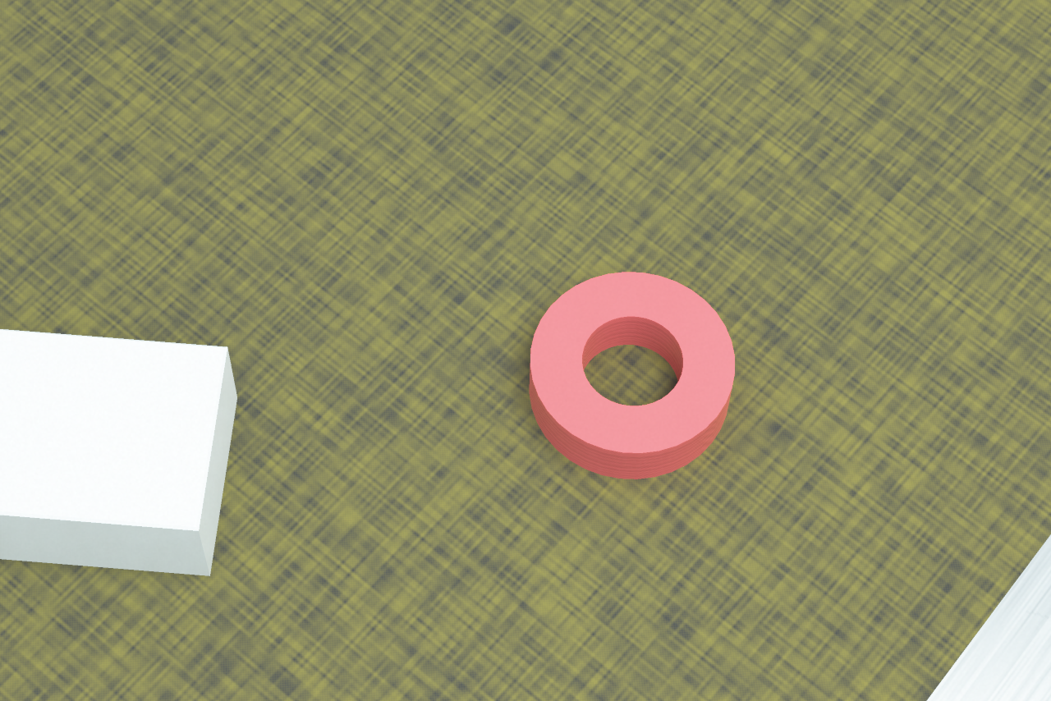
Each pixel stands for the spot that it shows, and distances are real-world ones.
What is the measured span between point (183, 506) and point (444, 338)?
0.373ft

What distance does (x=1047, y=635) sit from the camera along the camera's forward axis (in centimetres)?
73.9

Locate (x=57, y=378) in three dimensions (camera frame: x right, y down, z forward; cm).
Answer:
(-14.3, 0.9, 73.4)

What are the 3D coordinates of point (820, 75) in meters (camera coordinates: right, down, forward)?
(0.102, -0.096, 0.836)

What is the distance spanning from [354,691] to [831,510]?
0.524ft

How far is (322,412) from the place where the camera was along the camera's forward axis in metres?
0.771

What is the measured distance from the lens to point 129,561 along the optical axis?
73.7 cm

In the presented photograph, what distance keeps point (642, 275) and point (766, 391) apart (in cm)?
5.5

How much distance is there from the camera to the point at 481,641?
73.5 centimetres

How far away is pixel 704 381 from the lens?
75.7cm

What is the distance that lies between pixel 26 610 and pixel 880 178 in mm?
316

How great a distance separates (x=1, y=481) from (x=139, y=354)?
58 millimetres

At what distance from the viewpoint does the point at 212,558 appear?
744 millimetres

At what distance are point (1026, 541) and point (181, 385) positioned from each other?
0.267 m

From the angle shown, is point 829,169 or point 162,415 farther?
point 829,169

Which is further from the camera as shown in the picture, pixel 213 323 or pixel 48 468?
pixel 213 323

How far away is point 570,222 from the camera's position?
0.806 m

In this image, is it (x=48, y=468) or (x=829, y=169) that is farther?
(x=829, y=169)

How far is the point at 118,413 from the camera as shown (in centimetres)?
72.9

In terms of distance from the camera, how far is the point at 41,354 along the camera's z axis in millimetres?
738

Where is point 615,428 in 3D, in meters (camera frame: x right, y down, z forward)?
(0.028, 0.024, 0.749)
